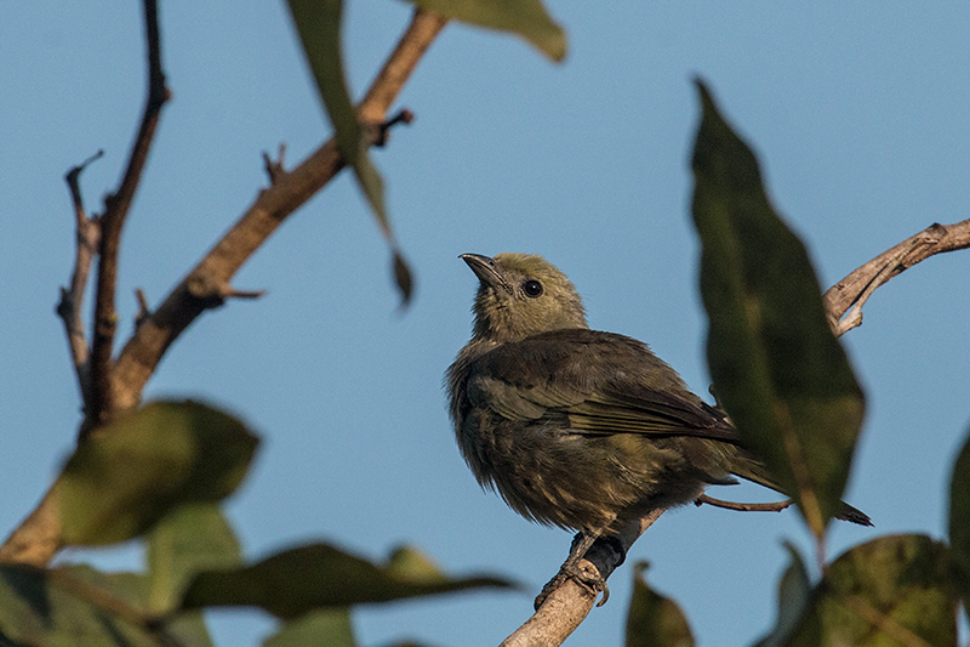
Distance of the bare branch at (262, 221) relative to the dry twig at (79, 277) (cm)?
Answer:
Close to 8.3 cm.
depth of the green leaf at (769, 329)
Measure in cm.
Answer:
Around 51.0 cm.
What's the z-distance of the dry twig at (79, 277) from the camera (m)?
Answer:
0.573 m, roughly.
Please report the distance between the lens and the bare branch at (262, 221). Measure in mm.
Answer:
Approximately 543 mm.
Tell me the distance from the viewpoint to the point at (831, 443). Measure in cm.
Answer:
51.3 cm from the camera.
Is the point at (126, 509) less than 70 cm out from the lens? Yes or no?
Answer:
yes
